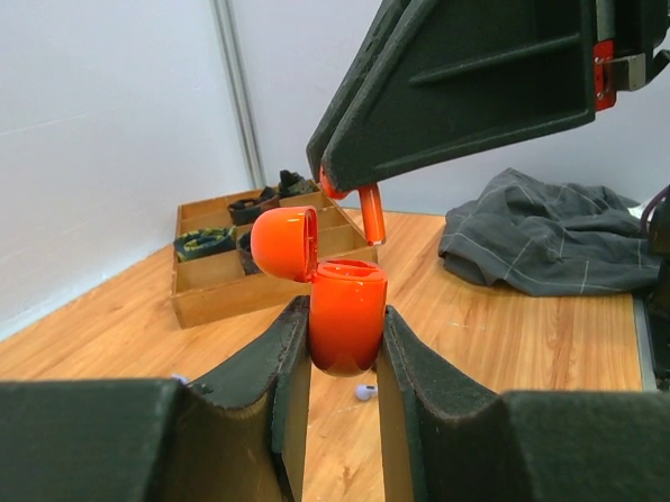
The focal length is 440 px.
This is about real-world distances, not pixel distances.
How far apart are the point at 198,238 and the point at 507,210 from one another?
44.6 cm

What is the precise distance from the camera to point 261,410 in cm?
7.2

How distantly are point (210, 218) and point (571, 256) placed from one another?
0.56m

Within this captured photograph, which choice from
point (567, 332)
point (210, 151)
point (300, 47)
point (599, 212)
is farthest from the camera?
point (210, 151)

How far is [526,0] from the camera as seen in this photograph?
0.403 feet

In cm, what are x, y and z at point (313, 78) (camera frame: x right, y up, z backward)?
(-4.2, 33.5, -85.4)

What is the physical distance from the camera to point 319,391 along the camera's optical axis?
0.42 m

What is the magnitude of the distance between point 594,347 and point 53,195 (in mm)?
720

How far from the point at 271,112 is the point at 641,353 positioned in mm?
783

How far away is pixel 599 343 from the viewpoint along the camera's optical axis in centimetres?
42.8

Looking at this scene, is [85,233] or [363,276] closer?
[363,276]

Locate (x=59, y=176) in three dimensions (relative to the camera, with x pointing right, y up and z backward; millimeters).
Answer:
(-401, 108, -645)

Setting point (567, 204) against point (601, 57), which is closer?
point (601, 57)

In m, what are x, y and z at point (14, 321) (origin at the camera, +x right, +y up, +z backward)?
(-0.443, -0.098, -0.611)

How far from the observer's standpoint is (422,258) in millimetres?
629

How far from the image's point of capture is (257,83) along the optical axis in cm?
91.5

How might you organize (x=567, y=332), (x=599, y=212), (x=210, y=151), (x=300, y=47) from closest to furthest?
(x=567, y=332)
(x=599, y=212)
(x=300, y=47)
(x=210, y=151)

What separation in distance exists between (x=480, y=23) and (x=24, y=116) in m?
0.67

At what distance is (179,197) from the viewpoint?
845 millimetres

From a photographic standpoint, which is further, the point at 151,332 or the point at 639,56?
the point at 151,332

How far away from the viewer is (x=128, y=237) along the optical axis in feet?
2.48

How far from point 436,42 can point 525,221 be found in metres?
0.48

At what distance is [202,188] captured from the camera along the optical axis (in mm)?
895
